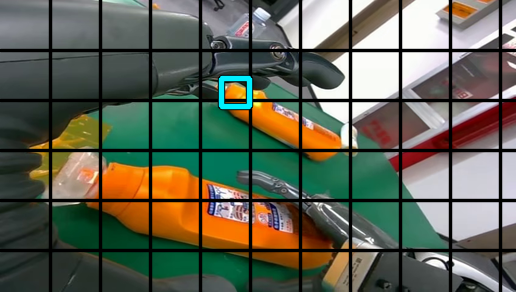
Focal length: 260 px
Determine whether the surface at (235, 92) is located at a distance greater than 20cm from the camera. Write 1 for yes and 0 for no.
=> 1
